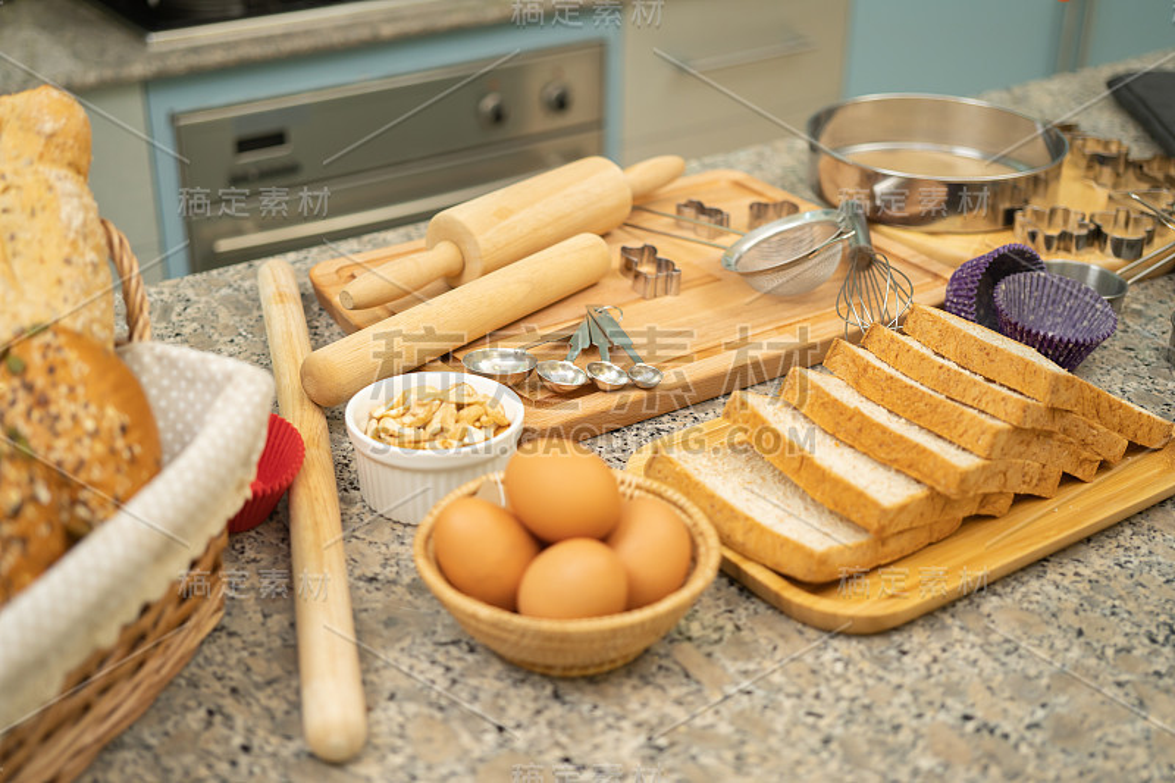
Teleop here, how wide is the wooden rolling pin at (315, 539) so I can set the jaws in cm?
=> 2.6 centimeters.
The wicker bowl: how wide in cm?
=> 12.9 centimeters.
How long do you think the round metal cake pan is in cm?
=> 20.7 centimeters.
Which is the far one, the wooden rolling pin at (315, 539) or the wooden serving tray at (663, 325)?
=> The wooden serving tray.
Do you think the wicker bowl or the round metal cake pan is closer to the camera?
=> The wicker bowl.
